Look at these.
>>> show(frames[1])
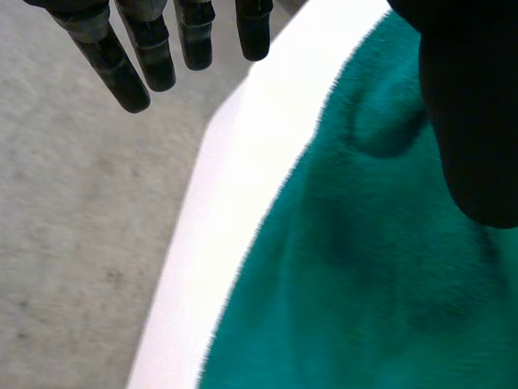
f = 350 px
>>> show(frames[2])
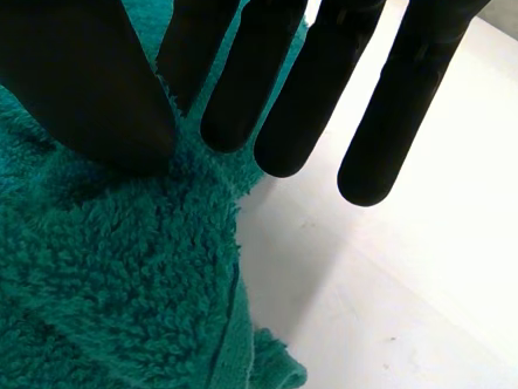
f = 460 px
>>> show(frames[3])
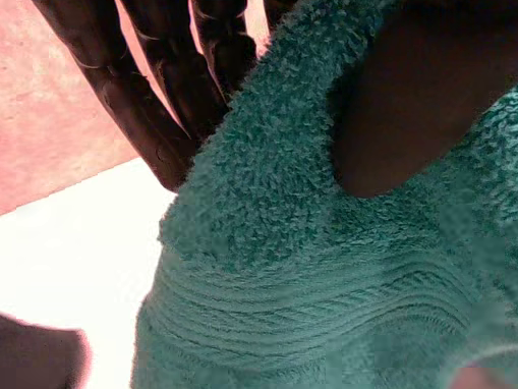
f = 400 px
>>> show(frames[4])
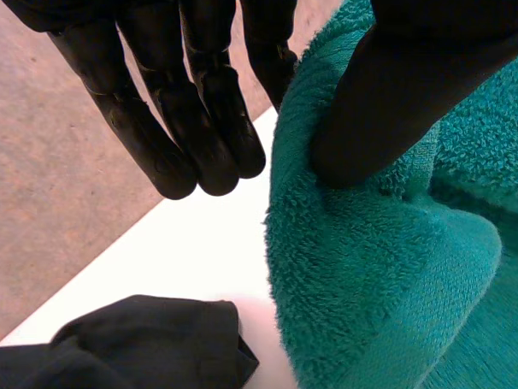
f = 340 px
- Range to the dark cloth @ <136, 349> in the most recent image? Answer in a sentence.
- The camera sees the dark cloth @ <136, 349> in the most recent image at a depth of 11.3 inches.
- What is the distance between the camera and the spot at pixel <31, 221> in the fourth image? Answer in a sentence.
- The spot at pixel <31, 221> in the fourth image appears at a camera distance of 21.7 inches.
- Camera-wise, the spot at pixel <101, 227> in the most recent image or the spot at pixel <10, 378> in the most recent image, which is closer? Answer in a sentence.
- Between the spot at pixel <101, 227> in the most recent image and the spot at pixel <10, 378> in the most recent image, the one closer to the camera is the spot at pixel <10, 378> in the most recent image.
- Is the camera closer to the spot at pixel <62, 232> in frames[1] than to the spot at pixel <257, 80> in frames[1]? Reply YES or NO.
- YES
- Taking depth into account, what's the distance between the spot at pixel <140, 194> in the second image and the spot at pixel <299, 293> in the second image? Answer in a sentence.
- The distance of the spot at pixel <140, 194> in the second image from the spot at pixel <299, 293> in the second image is about 4.5 inches.
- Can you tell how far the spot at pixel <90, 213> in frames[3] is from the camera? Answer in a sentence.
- The distance from the camera to the spot at pixel <90, 213> in frames[3] is 20.6 inches.
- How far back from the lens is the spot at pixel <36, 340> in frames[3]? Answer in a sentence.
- The distance between the lens and the spot at pixel <36, 340> in frames[3] is 10.6 inches.
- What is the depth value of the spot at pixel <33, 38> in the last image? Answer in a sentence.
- The distance between the lens and the spot at pixel <33, 38> in the last image is 19.5 inches.
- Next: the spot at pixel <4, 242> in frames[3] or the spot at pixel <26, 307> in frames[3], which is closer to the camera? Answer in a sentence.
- For the spot at pixel <4, 242> in frames[3] versus the spot at pixel <26, 307> in frames[3], closer to the camera is the spot at pixel <26, 307> in frames[3].
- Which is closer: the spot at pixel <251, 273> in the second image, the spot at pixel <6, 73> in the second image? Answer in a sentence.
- Between the spot at pixel <251, 273> in the second image and the spot at pixel <6, 73> in the second image, the one more in the foreground is the spot at pixel <6, 73> in the second image.
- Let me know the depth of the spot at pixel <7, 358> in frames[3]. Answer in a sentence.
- Measured from the camera, the spot at pixel <7, 358> in frames[3] is 10.1 inches away.
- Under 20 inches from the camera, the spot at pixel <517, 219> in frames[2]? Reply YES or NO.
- YES
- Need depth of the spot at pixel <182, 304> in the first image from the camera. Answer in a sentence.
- The depth of the spot at pixel <182, 304> in the first image is 18.8 inches.
